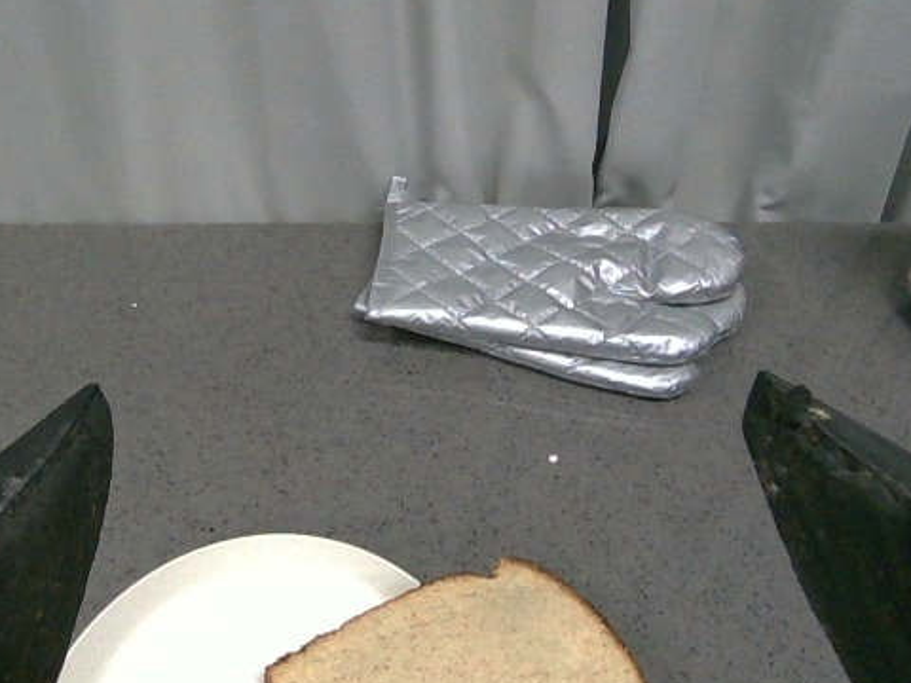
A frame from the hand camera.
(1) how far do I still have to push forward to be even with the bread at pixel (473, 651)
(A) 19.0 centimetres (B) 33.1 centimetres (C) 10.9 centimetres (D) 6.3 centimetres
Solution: (C) 10.9 centimetres
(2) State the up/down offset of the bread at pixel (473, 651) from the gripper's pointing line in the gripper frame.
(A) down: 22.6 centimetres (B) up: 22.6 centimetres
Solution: (A) down: 22.6 centimetres
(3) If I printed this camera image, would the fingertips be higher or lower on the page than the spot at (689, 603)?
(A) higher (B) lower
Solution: (A) higher
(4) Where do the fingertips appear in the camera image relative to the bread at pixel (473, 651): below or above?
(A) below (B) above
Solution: (B) above
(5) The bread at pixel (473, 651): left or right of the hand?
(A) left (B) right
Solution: (B) right
